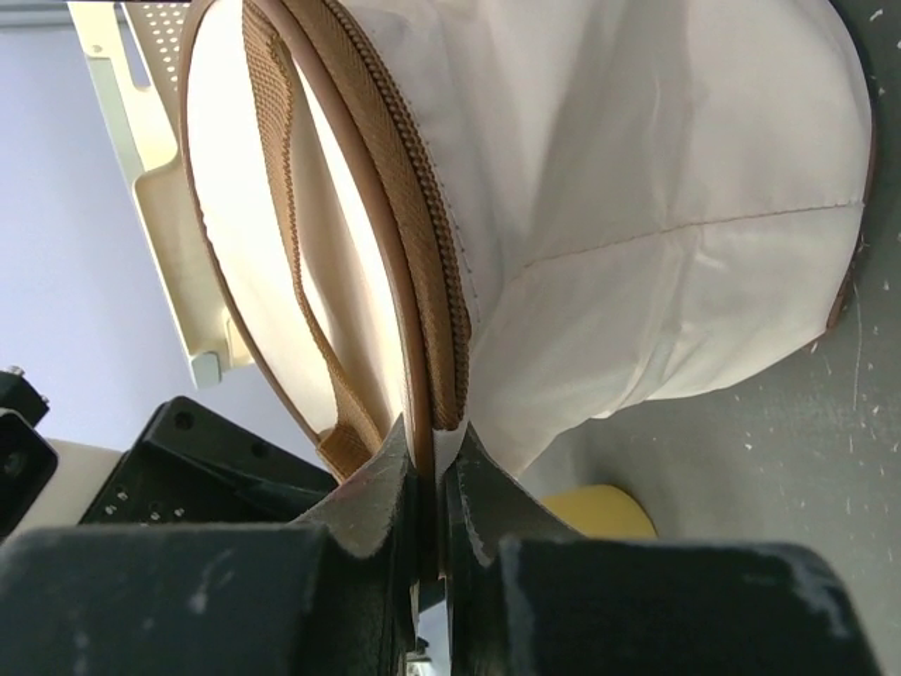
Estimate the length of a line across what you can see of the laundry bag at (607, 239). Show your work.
True size: about 21.8 cm
Endpoints: (207, 239), (856, 239)
Size in the image = 856 - 207 = 649 px
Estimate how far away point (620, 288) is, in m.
0.143
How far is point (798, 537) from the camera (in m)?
0.228
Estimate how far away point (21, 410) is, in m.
0.194
